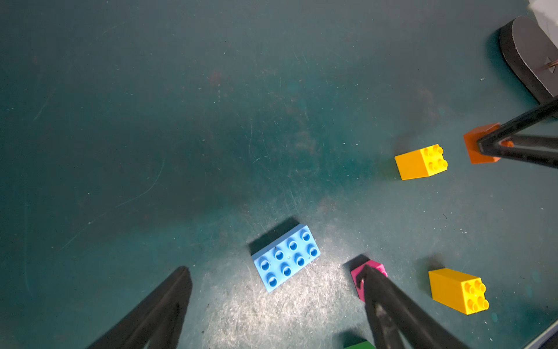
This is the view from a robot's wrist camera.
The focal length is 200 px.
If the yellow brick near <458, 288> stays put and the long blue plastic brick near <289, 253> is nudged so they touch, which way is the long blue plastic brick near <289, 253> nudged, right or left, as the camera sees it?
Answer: right
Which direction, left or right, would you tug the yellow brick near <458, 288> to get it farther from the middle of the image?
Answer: right
